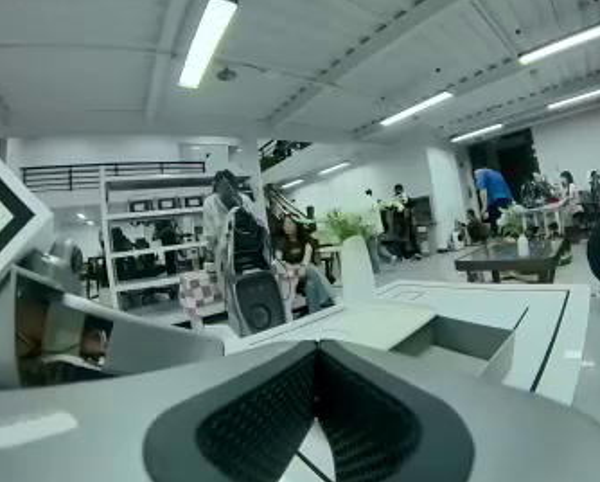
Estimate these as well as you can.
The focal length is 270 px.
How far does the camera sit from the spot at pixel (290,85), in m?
Approximately 3.10m.
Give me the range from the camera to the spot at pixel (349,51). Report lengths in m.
Approximately 2.49m.
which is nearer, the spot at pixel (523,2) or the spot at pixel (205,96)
The spot at pixel (523,2).
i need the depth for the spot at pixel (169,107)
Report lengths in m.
Approximately 3.14m.
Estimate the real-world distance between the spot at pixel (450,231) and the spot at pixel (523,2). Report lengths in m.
Approximately 3.65m.
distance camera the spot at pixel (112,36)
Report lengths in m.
Approximately 1.69m.
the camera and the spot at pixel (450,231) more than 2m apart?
Yes.
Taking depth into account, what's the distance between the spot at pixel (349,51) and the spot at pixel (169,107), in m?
Approximately 2.38m.
